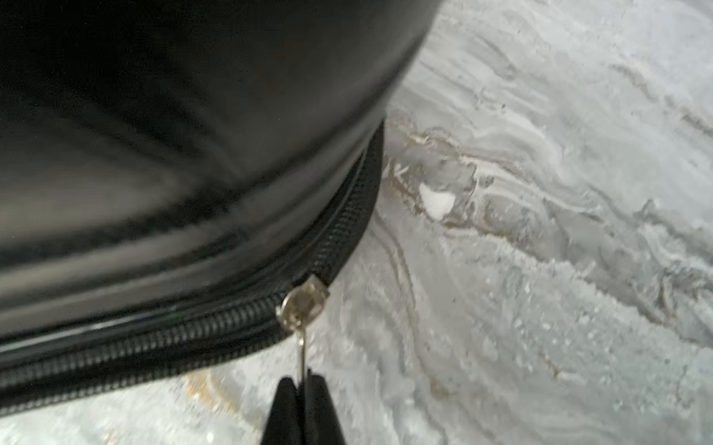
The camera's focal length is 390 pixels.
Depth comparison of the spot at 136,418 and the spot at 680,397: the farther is the spot at 680,397.
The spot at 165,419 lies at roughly 17.4 centimeters from the camera.
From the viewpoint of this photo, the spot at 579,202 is 24.7 centimeters away.
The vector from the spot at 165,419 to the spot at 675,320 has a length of 26.8 centimeters.
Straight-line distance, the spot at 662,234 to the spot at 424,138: 14.9 centimeters.
